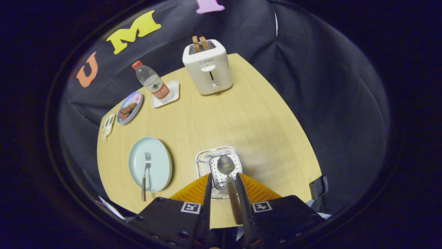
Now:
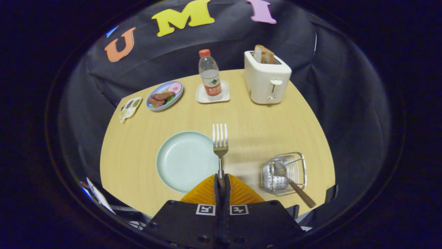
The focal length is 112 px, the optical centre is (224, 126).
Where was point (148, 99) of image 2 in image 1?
[118, 114]
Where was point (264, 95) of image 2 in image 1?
[205, 85]
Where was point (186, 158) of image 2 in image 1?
[149, 162]
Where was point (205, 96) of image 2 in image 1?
[158, 100]
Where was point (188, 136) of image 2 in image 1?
[146, 142]
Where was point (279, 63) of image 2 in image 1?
[214, 47]
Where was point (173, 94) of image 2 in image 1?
[135, 105]
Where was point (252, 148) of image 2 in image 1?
[200, 144]
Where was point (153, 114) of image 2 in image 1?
[123, 127]
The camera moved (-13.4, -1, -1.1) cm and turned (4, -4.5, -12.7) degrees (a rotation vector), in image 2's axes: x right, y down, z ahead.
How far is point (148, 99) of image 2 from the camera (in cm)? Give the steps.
Same point in image 1: (118, 114)
Lens distortion: too large to triangulate
Depth by eye ≈ 44.5 cm
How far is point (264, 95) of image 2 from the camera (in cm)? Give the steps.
Same point in image 1: (205, 85)
Lens distortion: too large to triangulate
Depth by eye ≈ 34.2 cm
